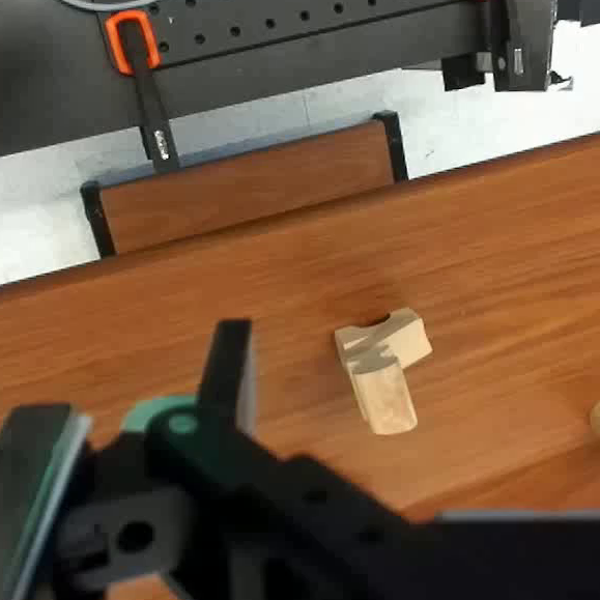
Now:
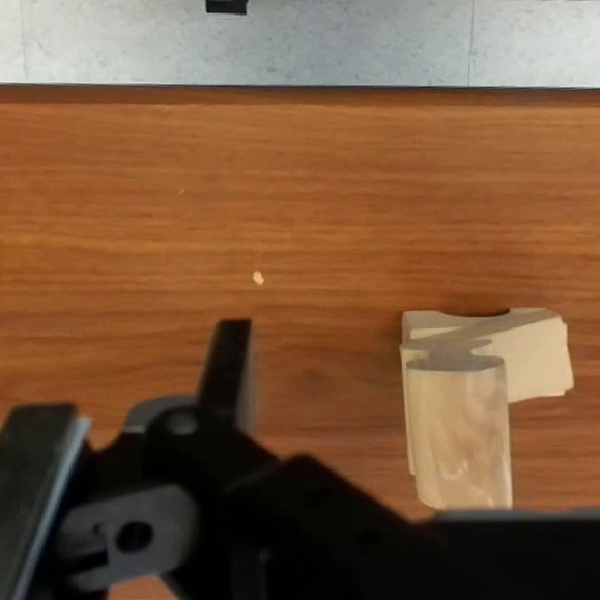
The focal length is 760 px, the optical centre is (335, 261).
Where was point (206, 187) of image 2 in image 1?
[207, 296]
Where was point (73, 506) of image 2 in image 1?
on the gripper
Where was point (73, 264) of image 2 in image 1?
[139, 360]
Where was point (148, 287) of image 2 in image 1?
[187, 359]
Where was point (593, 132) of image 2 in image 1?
[410, 209]
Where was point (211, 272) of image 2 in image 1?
hidden
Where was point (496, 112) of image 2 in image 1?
[357, 213]
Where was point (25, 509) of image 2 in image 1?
on the gripper
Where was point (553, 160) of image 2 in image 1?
[393, 229]
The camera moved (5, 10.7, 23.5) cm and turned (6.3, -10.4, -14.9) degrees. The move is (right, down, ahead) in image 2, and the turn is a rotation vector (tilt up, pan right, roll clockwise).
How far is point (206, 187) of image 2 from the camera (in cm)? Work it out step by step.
Match in image 1: (207, 296)
Lens distortion: small
With the camera's turn undone = (207, 296) rotated by (-6.3, 10.4, 14.9) degrees = (329, 362)
Parallax in y = 362 - 187 = 175 px
Pixels from centre = 362 - 261 = 101 px
Depth = (focal length × move down - pixels from centre × move ahead) / parallax = (760 × 10.7 - 101 × 23.5) / 175 = (8132 - 2373.5) / 175 = 5758.5 / 175 = 32.9 cm
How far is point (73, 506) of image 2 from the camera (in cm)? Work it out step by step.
Match in image 1: it moves with the camera, so can't triangulate
Estimated depth ≈ 10.2 cm
